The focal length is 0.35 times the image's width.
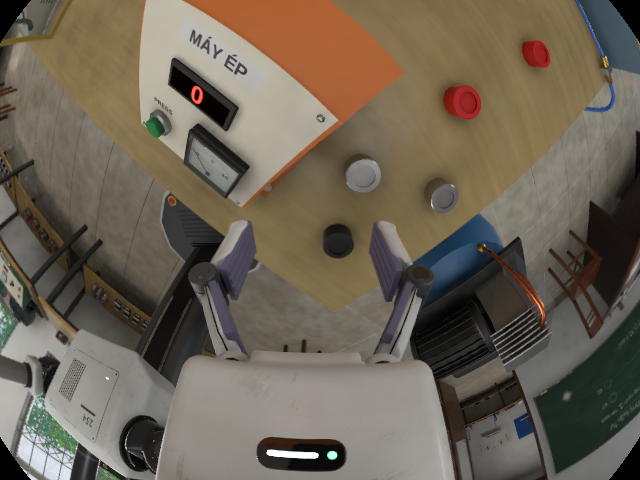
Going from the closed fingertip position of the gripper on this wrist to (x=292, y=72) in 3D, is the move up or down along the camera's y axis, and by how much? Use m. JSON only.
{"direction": "up", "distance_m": 0.086}

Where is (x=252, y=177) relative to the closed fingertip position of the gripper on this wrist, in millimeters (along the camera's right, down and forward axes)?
(-53, -56, 47)

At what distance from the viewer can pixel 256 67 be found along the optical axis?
3.67 inches

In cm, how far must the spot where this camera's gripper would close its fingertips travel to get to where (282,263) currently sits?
20.7

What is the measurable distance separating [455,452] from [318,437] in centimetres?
370.1

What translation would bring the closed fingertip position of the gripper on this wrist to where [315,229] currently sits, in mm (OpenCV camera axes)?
(-1, -16, 164)

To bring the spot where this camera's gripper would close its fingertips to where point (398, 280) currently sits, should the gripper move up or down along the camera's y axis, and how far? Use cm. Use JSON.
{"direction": "down", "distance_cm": 1.8}

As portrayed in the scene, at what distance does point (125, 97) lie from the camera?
0.592 ft

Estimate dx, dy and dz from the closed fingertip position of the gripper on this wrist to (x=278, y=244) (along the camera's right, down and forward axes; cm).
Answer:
(-5.3, 0.4, 17.8)

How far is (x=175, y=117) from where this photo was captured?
151 mm

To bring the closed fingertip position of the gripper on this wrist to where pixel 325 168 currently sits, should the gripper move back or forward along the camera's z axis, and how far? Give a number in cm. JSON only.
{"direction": "forward", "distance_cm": 11.7}

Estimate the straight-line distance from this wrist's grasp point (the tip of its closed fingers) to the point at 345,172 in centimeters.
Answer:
12.7

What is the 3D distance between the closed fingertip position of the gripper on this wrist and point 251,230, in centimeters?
3.8

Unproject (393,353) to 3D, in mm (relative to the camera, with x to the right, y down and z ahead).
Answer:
(27, 42, 74)

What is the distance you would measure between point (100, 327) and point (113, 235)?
0.973 m

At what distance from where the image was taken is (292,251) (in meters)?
0.321

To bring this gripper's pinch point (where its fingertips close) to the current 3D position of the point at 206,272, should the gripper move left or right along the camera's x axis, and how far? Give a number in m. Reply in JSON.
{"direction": "left", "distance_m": 0.047}

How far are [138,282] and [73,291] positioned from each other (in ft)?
2.801

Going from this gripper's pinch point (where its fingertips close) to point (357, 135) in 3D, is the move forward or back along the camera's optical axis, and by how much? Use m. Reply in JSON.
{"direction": "forward", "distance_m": 0.094}

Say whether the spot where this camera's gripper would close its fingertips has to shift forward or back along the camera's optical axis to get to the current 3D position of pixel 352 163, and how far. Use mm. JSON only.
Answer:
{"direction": "forward", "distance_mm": 89}
